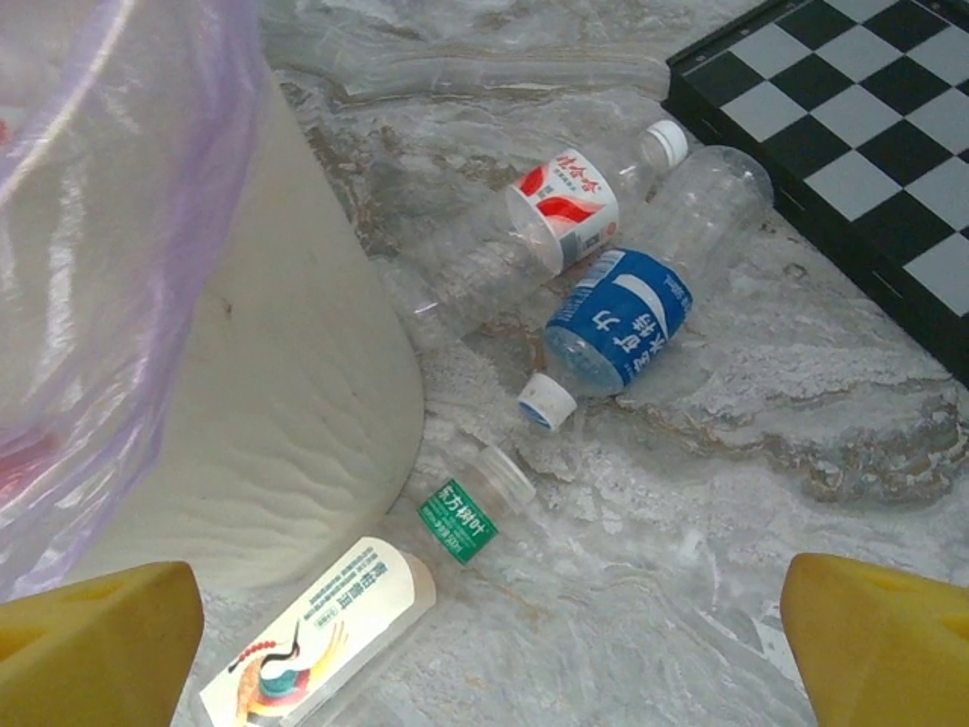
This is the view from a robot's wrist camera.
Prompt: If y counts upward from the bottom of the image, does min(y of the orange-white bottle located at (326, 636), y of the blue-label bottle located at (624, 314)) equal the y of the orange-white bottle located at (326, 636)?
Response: yes

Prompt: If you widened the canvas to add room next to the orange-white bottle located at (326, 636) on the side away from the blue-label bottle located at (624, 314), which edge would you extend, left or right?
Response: left

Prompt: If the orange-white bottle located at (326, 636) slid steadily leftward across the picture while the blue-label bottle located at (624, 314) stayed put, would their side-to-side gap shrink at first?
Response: no

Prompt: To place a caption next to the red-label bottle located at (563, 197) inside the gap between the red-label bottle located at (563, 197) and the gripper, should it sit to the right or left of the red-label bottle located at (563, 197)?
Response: left

